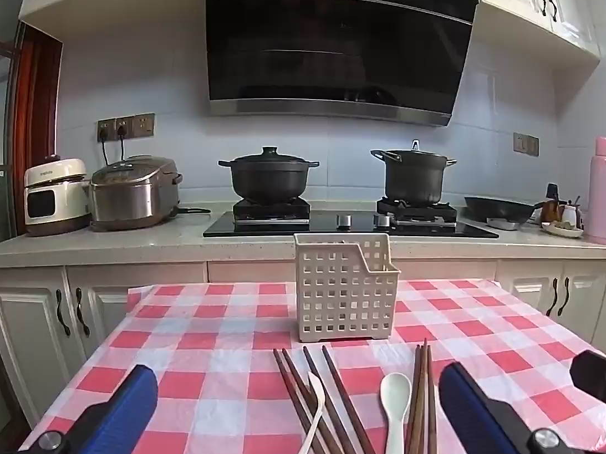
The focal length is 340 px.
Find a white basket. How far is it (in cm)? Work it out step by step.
Location: (345, 289)
Endpoints: (296, 288), (397, 285)
Apparent size = sqrt((397 - 296)**2 + (288 - 285)**2) = 101 px
Real size ~ 14.6 cm
Distance from the camera = focal length * real size / apparent size = 340 * 14.6 / 101 = 49.1 cm
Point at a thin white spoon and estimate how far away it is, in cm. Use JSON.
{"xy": [310, 436], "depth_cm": 29.7}
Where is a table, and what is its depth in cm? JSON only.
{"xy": [511, 328], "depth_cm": 52.2}
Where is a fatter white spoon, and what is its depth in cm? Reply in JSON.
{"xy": [396, 423], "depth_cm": 30.2}
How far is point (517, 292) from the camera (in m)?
0.861
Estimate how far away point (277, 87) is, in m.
1.061
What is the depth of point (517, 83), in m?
1.219
